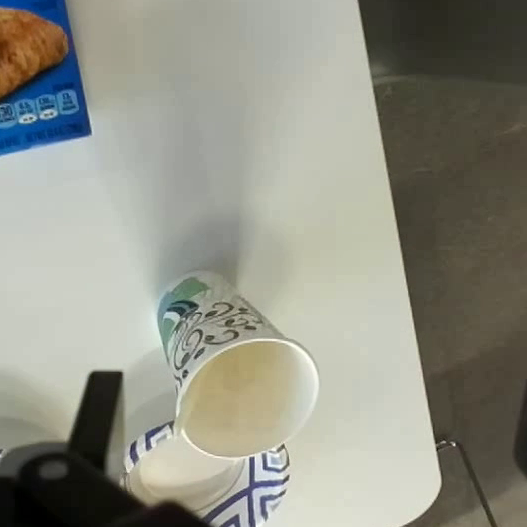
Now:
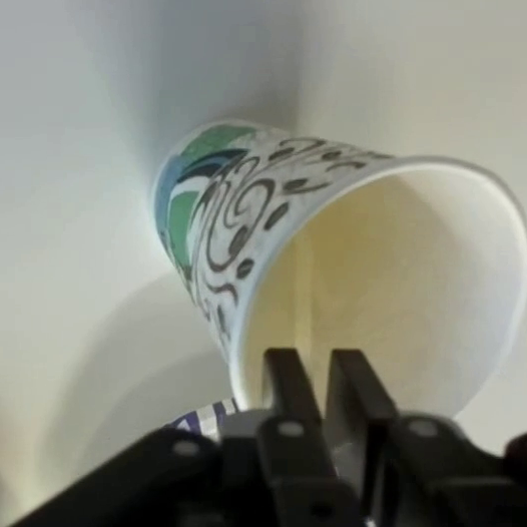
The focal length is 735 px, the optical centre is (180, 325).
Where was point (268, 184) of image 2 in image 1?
[200, 333]
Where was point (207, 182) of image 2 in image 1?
[179, 318]
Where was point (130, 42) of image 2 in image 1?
[148, 237]
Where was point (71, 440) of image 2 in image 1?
hidden
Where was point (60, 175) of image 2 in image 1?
[110, 298]
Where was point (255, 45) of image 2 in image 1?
[214, 235]
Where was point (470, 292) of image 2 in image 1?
[297, 380]
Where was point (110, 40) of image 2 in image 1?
[138, 237]
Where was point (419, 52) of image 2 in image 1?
[307, 234]
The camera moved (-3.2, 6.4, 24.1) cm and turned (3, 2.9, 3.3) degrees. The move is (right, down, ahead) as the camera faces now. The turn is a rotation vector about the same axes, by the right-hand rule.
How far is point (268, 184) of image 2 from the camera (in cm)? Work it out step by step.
Match in image 1: (200, 333)
Lens distortion: small
With the camera's turn undone = (200, 333) rotated by (-3, -2.9, -3.3) degrees = (164, 371)
Disparity in y = 371 − 184 = 187 px
Pixels from centre = 371 − 325 = 46 px
Depth = (focal length × move down − pixels from centre × move ahead) / disparity = (735 × 6.4 − 46 × 24.1) / 187 = (4704 − 1108.6) / 187 = 3595.4 / 187 = 19.2 cm
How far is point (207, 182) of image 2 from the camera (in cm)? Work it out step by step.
Match in image 1: (179, 318)
Lens distortion: small
With the camera's turn undone = (179, 318) rotated by (-3, -2.9, -3.3) degrees = (142, 358)
Disparity in y = 358 − 182 = 176 px
Pixels from centre = 358 − 325 = 33 px
Depth = (focal length × move down − pixels from centre × move ahead) / disparity = (735 × 6.4 − 33 × 24.1) / 176 = (4704 − 795.3) / 176 = 3908.7 / 176 = 22.2 cm
